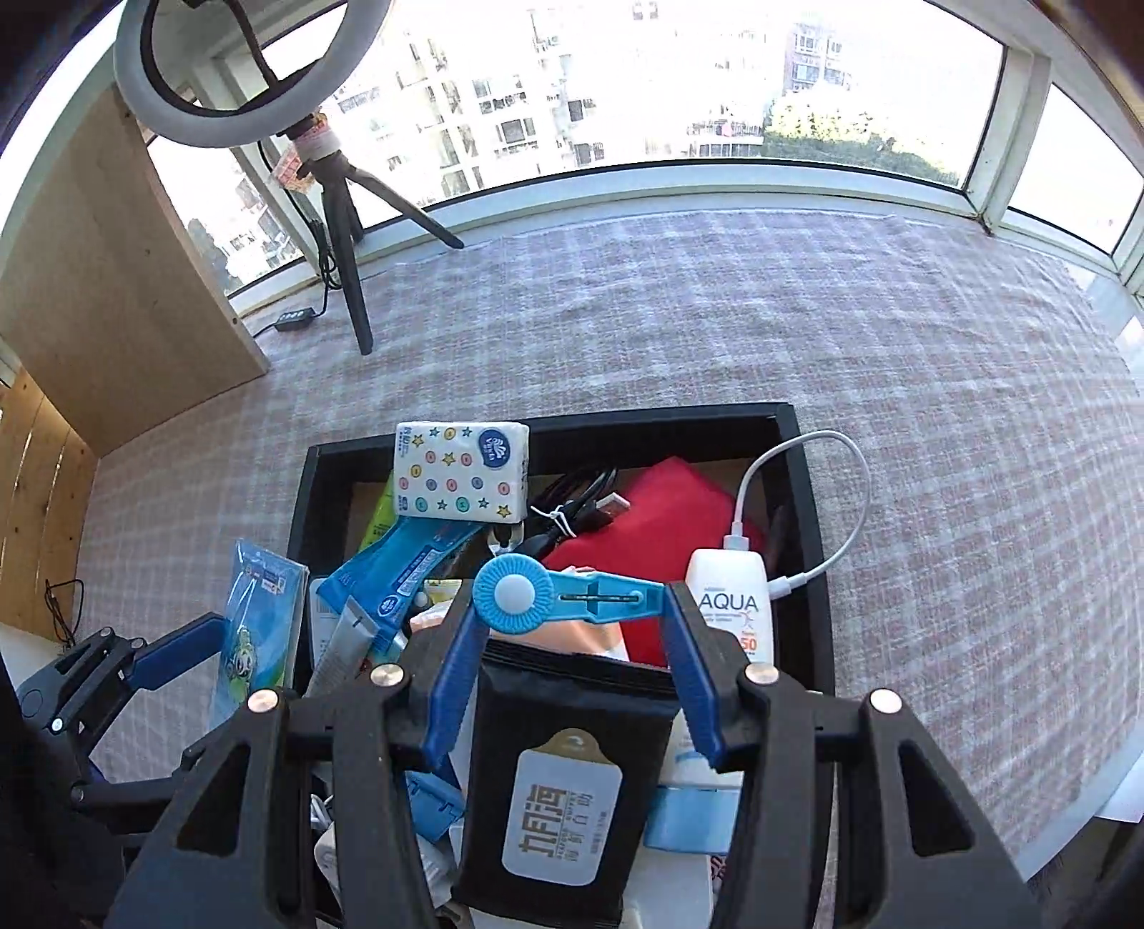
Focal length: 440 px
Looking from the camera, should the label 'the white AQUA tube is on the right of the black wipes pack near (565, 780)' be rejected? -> No.
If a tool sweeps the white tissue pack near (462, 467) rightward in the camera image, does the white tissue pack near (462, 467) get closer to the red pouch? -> Yes.
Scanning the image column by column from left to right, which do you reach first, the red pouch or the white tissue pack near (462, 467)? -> The white tissue pack.
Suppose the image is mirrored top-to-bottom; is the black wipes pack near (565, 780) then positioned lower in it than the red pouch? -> No.
